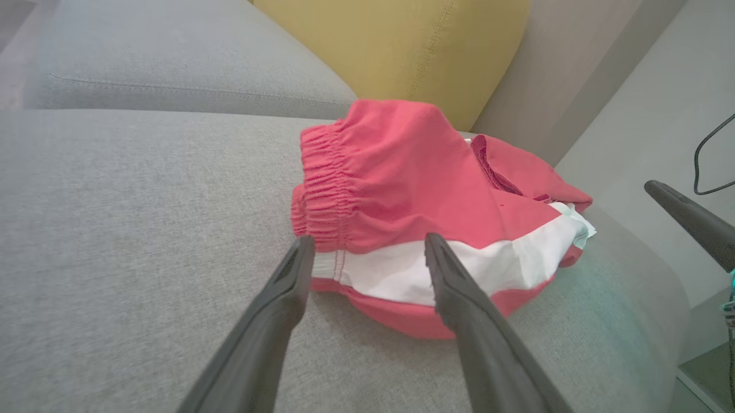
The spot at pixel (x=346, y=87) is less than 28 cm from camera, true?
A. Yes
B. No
B

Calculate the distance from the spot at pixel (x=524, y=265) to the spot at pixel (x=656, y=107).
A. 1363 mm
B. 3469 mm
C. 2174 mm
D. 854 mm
D

